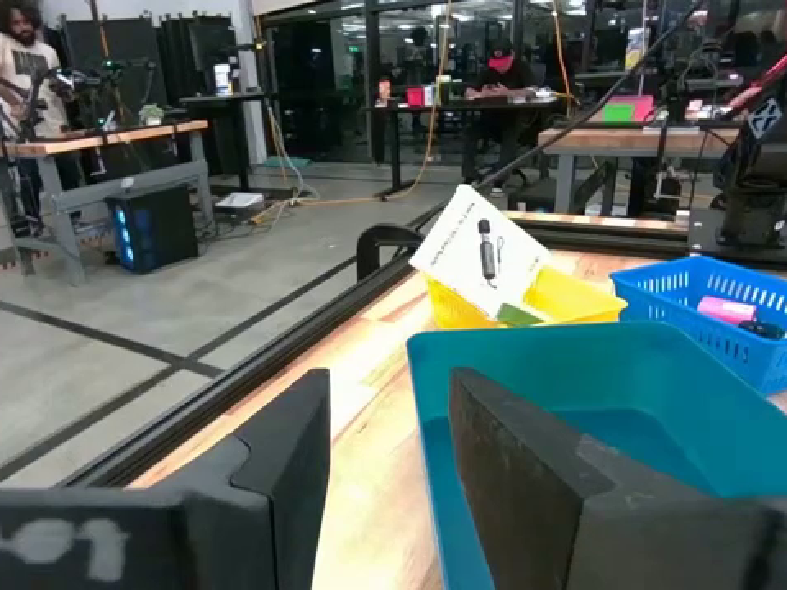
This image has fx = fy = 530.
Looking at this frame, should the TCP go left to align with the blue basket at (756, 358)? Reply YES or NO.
NO.
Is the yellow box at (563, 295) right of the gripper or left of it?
Right.
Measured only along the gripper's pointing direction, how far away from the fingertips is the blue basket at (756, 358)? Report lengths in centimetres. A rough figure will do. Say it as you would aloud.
Twenty-four centimetres.
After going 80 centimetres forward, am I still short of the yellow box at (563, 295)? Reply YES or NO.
NO.
